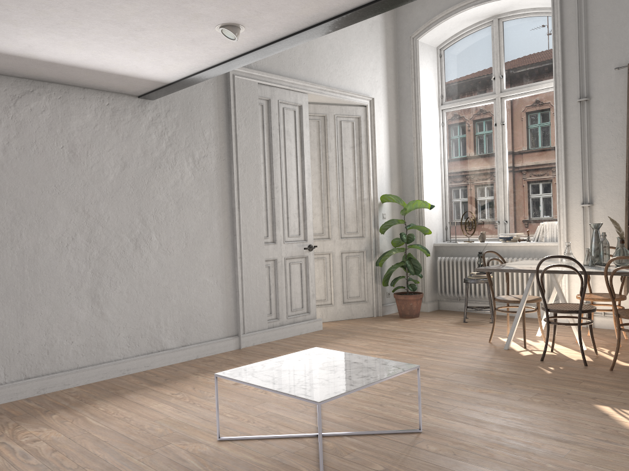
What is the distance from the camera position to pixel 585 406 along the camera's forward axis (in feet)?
11.5

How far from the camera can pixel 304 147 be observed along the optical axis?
6.41 meters

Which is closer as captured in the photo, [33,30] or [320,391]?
[320,391]

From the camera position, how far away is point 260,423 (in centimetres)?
343

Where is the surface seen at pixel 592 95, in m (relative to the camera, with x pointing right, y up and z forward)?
(3.03, 1.57, 5.93)

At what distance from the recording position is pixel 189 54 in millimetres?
3786

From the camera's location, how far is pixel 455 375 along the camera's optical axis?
4338mm

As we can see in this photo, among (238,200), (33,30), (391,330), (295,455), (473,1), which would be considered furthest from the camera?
(473,1)

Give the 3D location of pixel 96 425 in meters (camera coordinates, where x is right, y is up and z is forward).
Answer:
(-1.41, -1.20, 3.52)

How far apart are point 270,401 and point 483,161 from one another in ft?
16.1

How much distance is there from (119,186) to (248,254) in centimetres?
155

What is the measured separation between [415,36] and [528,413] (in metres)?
5.60

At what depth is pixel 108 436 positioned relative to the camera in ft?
10.8

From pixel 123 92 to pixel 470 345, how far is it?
4.00 metres

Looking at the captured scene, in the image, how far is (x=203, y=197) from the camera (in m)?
5.37

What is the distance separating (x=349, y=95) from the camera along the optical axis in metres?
6.94

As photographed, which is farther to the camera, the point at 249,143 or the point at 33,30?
the point at 249,143

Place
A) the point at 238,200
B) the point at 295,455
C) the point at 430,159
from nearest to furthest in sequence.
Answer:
the point at 295,455 < the point at 238,200 < the point at 430,159

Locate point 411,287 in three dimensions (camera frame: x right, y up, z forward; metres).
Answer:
(1.25, -0.62, 7.01)

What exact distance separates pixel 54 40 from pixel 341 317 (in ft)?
15.6

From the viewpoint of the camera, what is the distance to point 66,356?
442 cm

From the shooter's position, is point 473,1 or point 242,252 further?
point 473,1

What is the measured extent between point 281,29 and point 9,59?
1921 millimetres
